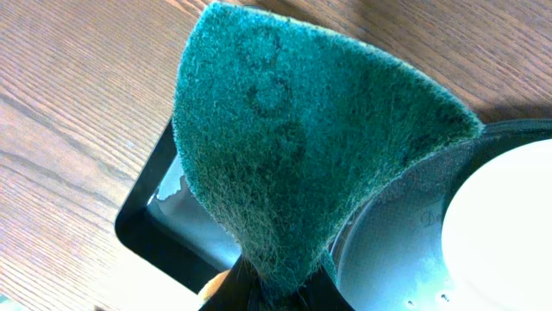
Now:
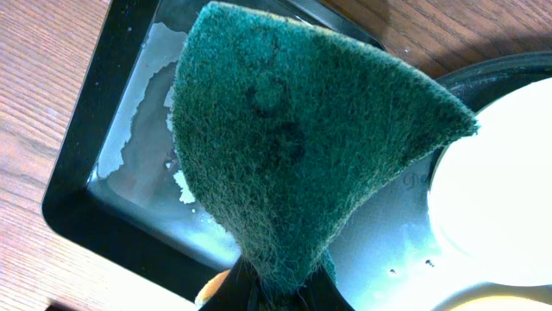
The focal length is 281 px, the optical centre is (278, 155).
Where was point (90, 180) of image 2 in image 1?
[150, 202]
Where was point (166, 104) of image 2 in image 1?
hidden
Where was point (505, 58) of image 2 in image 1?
[507, 121]
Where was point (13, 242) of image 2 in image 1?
[75, 251]
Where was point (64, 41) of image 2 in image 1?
[148, 89]
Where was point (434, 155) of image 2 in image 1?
[447, 198]
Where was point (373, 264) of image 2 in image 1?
[392, 295]
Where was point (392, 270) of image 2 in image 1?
[410, 302]
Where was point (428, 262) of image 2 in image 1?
[443, 296]
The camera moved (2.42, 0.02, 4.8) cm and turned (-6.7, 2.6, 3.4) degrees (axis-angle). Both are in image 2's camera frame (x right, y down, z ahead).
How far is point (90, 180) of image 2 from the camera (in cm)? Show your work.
Match in image 1: (150, 202)
Lens distortion: small
With the camera's turn undone = (150, 202) rotated by (6.7, -2.6, -3.4) degrees = (138, 177)
Disparity in x = 138 - 90 = 48 px
Pixels from centre = 138 - 278 = -140 px
Depth = (focal length * move right - pixels from centre * move ahead) / disparity = (281 * 2.42 - (-140) * 4.8) / 48 = (680.02 - (-672)) / 48 = 1352.02 / 48 = 28.2 cm
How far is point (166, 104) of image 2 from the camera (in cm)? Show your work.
Match in image 1: hidden, so can't triangulate
Estimated depth ≈ 24.4 cm
